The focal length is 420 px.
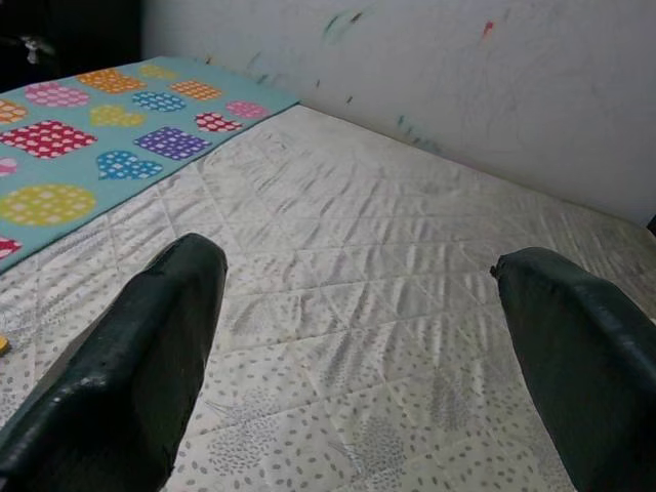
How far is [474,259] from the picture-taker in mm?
899

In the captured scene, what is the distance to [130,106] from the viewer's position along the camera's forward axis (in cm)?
106.2

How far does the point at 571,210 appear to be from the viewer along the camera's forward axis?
127.5 cm

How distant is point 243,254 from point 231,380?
25.0 cm

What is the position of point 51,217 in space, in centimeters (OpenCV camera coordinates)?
(-44.3, -4.2, 67.1)

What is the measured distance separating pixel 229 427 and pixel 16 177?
60.1cm

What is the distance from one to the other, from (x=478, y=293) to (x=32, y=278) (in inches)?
28.88

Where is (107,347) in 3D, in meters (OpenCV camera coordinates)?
(-0.031, 0.015, 0.058)

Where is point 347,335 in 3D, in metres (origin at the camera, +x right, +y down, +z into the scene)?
(0.032, 0.138, 0.623)

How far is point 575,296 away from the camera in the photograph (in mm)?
75

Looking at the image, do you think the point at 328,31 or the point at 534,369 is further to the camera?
the point at 328,31

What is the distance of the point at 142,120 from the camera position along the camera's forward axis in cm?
101.7

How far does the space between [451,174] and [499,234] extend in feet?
1.004

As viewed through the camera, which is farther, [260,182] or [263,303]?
[260,182]

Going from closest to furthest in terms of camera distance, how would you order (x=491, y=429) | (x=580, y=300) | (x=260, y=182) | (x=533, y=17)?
(x=580, y=300), (x=491, y=429), (x=260, y=182), (x=533, y=17)

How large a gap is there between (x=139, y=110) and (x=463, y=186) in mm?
905

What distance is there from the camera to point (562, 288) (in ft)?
0.257

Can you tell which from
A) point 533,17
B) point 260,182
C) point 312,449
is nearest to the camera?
point 312,449

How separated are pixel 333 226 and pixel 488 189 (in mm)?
627

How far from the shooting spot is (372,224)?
898 millimetres

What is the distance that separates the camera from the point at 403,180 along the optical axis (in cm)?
113.4

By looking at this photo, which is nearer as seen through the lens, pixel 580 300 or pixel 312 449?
pixel 580 300

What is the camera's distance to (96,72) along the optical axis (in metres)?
1.156
